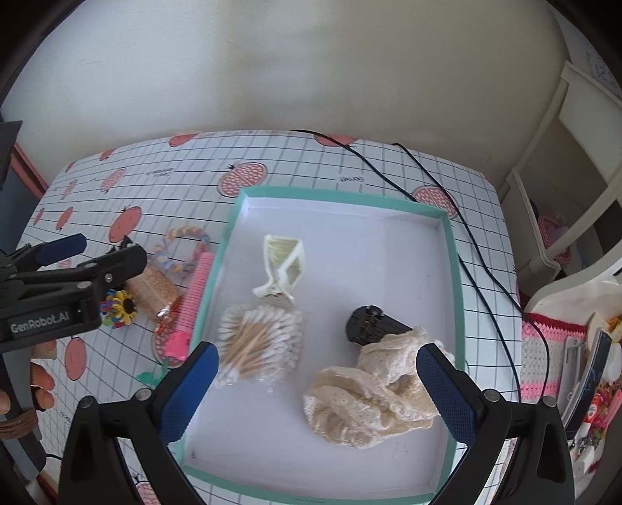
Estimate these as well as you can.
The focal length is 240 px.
Input: What is the distance between the camera and the point at [180, 417]?
Output: 0.062 m
Input: Along the viewing direction, how far away is the point at [297, 134]?
Output: 0.334 m
Input: Estimate the distance between the camera and the point at [381, 266].
Output: 0.235 m
Input: If you measured from the camera, would the point at [320, 93] or the point at [406, 300] be closer?
Output: The point at [406, 300]
Input: In this picture, how far from the camera is the point at [196, 435]?
Output: 0.167 m
Input: In this picture, how far from the camera is the point at [247, 308]?
Output: 0.200 m
